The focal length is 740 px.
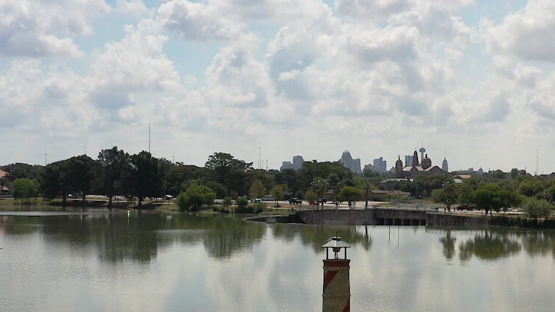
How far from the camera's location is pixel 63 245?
69.9m

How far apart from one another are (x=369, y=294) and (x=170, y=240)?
36449 mm

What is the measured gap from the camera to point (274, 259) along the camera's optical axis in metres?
60.3

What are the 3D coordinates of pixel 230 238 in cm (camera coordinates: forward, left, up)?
(7905, 494, -877)

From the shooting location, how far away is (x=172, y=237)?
78275mm

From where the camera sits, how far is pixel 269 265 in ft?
185

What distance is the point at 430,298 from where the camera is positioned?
134ft

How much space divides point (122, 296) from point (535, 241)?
48.4 metres

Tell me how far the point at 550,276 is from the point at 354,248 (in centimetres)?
2511

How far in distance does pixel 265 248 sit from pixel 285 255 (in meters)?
5.94

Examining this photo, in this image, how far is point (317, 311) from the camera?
37.1 m

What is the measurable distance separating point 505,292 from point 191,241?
126 ft

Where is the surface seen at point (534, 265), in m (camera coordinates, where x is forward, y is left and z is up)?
(55.49, -19.80, -8.45)

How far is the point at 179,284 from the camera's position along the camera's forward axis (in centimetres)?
4604

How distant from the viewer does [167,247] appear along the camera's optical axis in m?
67.8

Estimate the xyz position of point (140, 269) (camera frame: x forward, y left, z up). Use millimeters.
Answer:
(53287, 9713, -8085)

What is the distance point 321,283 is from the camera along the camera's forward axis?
4523cm
